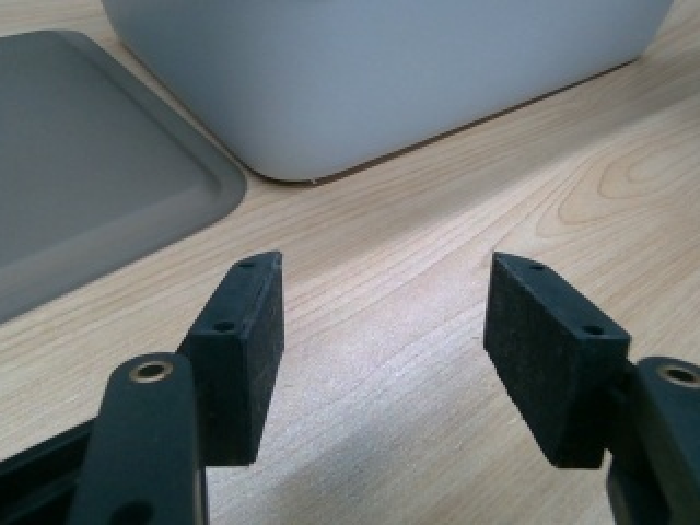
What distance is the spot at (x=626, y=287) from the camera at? 170 mm
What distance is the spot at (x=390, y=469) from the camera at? 121 mm
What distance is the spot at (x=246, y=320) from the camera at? 74 mm
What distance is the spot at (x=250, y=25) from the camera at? 154 mm
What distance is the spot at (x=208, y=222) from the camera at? 184 mm
